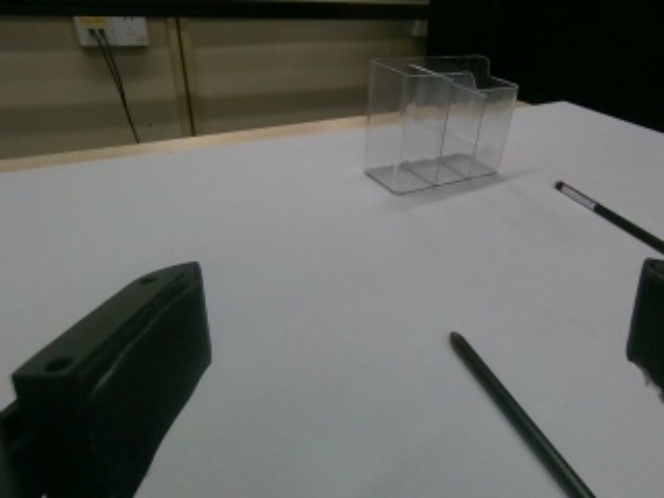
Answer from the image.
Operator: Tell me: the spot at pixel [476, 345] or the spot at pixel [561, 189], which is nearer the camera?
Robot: the spot at pixel [476, 345]
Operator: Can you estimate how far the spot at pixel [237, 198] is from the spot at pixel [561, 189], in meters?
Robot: around 0.293 m
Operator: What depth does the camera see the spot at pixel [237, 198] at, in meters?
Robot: around 0.373 m
